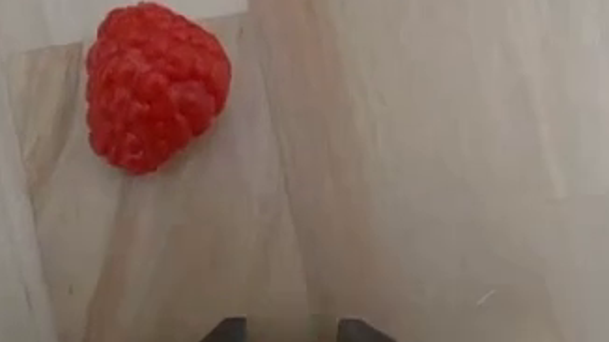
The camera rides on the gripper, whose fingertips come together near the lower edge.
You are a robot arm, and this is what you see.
fingers-to-red raspberry seen at x=154, y=83 vertical offset, tool frame ... 5 cm up
